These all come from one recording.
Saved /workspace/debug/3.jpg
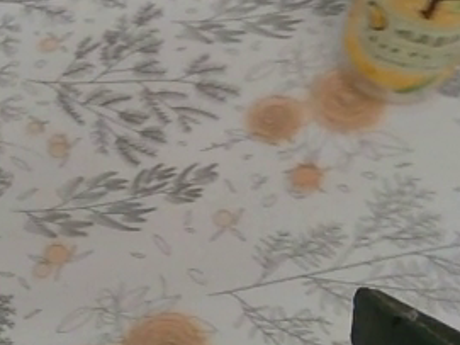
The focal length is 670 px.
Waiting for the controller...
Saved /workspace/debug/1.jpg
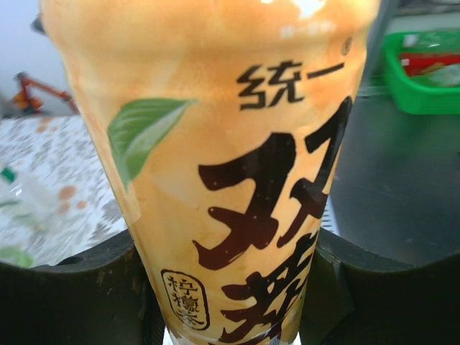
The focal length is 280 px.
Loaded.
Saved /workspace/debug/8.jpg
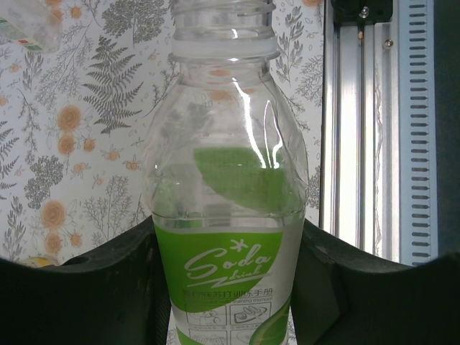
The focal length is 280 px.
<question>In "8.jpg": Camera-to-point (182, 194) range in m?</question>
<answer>0.083 metres</answer>
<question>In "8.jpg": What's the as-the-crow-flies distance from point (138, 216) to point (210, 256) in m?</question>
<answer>0.327 metres</answer>
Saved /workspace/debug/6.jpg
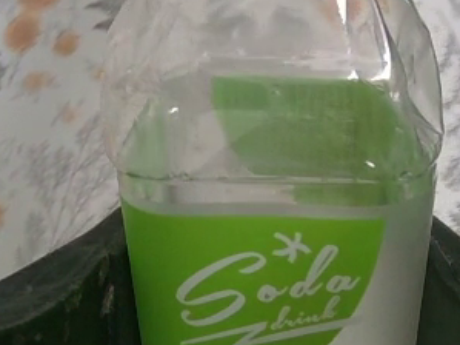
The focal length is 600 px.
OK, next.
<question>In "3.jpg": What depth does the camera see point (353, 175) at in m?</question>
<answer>0.366 metres</answer>
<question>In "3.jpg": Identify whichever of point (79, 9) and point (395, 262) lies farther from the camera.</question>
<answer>point (79, 9)</answer>
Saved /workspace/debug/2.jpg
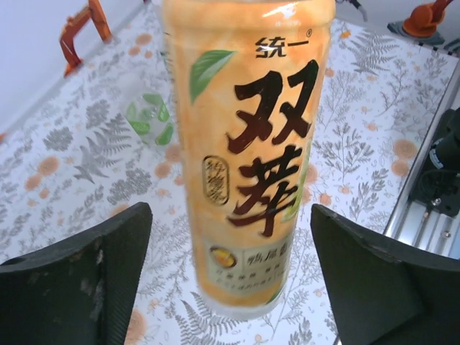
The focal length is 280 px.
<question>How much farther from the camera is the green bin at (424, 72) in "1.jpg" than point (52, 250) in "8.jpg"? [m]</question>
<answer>0.310 metres</answer>
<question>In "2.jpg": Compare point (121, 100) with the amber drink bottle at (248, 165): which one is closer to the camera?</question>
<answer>the amber drink bottle at (248, 165)</answer>
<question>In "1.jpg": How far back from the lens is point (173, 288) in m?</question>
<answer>0.075 metres</answer>
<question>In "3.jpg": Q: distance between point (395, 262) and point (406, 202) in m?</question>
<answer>0.033 metres</answer>
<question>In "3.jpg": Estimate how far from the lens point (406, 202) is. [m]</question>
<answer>0.361 metres</answer>
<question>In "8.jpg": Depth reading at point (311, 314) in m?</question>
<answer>0.088 metres</answer>
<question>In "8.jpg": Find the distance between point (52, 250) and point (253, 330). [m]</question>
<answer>0.407 metres</answer>
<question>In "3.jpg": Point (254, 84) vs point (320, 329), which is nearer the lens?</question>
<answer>point (320, 329)</answer>
